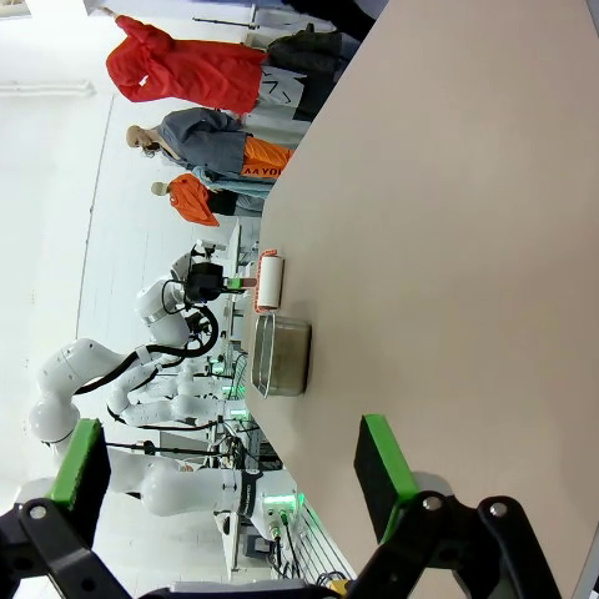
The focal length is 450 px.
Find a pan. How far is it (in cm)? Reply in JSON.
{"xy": [283, 355], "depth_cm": 62.1}
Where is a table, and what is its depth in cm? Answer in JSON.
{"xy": [464, 248], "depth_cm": 27.5}
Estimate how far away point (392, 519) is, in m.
0.107
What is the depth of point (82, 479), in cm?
11.8
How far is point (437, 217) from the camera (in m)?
0.315
